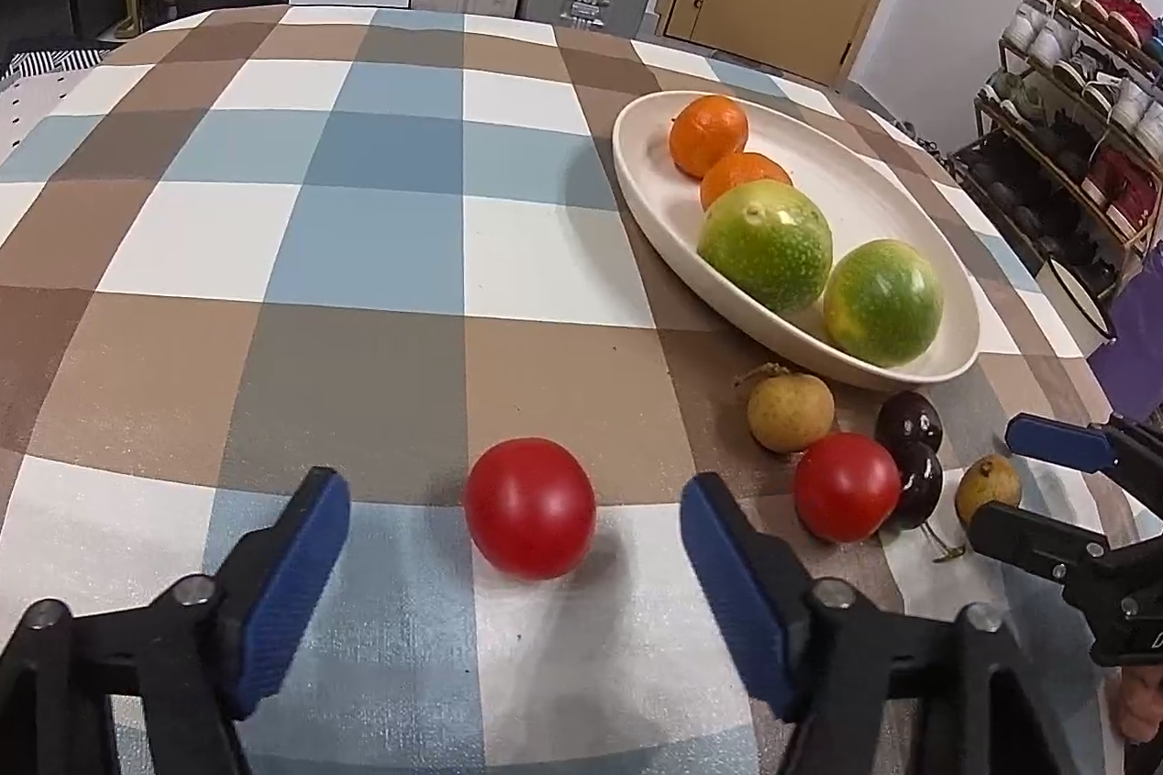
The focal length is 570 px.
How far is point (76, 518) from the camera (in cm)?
10.7
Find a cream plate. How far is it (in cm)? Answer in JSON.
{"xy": [861, 202], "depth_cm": 27.4}
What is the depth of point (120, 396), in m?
0.13
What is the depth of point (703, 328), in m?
0.19
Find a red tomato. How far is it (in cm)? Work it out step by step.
Position in the image: (526, 500)
Edges: (464, 509), (594, 509)
Apparent size = 594 − 464 = 130 px
True size ≈ 2.8 cm
Distance = focal length × true size / apparent size = 570 × 2.8 / 130 = 12.3 cm
